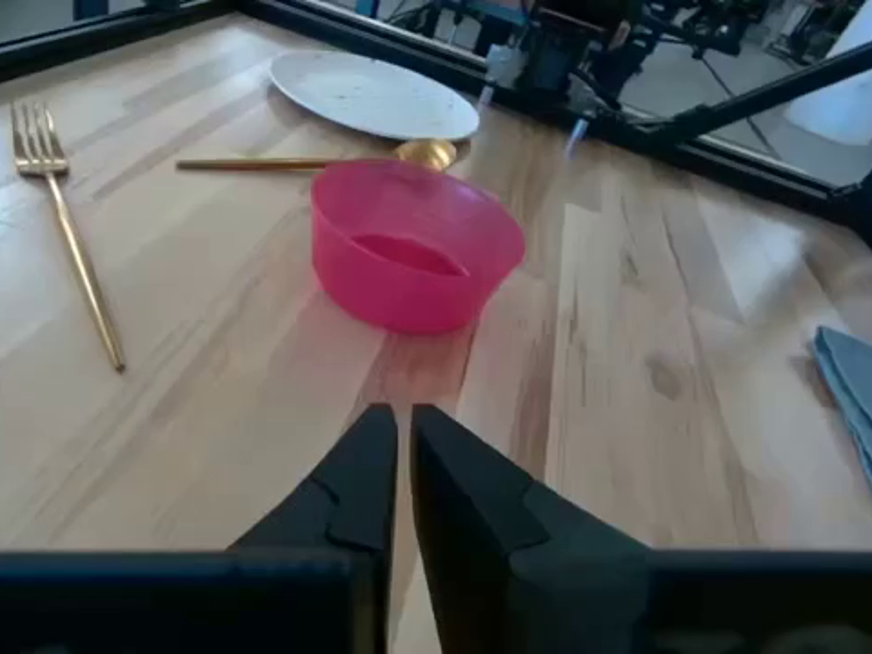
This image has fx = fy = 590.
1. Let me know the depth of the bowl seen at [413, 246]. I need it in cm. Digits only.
37.7
